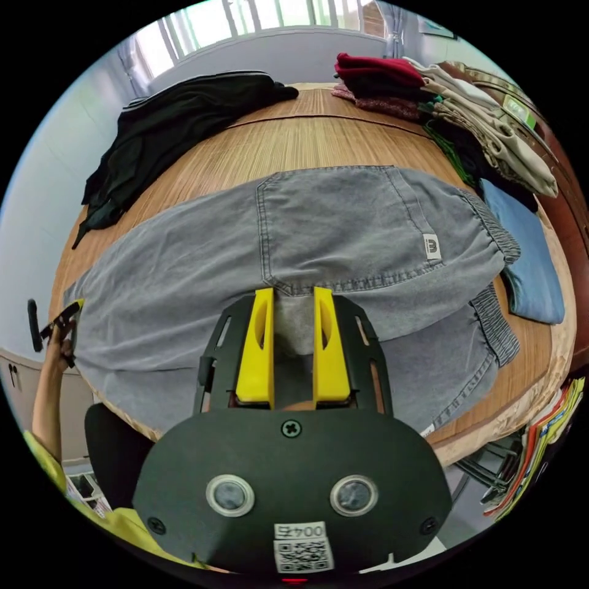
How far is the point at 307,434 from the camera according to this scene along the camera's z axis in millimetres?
43

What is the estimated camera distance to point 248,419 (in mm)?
46

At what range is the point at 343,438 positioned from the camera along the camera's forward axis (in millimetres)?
41

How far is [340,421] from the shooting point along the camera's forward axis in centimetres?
4.5

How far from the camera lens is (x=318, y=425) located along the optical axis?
4.5cm

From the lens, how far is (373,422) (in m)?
0.044

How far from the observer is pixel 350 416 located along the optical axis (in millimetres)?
46

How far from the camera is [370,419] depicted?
45 millimetres

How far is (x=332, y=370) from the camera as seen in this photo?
6.8 cm
